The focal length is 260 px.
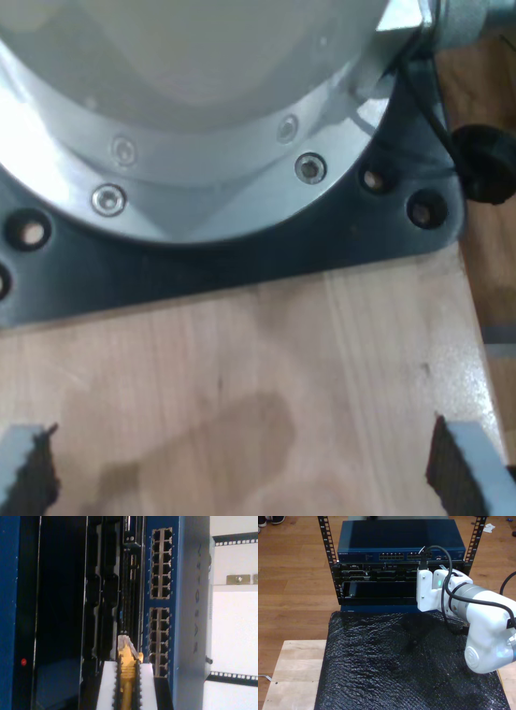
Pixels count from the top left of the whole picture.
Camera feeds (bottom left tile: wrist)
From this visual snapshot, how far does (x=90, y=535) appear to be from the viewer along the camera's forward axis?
35.4cm

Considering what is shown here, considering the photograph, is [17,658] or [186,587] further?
[17,658]

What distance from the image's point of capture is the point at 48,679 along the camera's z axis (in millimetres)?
395

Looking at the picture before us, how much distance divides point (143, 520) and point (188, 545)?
2.91 inches

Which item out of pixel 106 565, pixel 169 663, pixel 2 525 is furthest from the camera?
pixel 2 525

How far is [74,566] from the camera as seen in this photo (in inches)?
14.68

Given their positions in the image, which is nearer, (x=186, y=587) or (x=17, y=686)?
(x=186, y=587)

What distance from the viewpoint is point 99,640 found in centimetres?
34.4

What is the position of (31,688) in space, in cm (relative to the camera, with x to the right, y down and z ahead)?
(-15.4, 11.9, 40.7)

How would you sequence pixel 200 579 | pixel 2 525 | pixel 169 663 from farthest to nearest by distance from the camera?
pixel 200 579 > pixel 2 525 > pixel 169 663

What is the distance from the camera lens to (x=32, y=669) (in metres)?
0.406

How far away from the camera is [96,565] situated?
1.143ft

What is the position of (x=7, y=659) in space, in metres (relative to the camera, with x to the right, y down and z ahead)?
(-0.193, 0.075, 0.411)

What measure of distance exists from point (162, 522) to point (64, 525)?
0.157 metres

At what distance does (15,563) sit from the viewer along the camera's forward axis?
1.361 ft

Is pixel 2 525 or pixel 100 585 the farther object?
pixel 2 525

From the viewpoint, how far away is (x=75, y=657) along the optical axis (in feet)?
1.203

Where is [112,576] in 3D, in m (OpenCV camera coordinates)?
(-0.022, -0.048, 0.339)

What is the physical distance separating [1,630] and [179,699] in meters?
0.283

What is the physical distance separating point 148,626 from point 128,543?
0.357ft

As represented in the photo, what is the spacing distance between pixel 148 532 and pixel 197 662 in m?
0.239

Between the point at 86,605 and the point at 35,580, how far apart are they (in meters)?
0.109

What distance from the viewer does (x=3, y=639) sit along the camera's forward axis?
1.320 ft
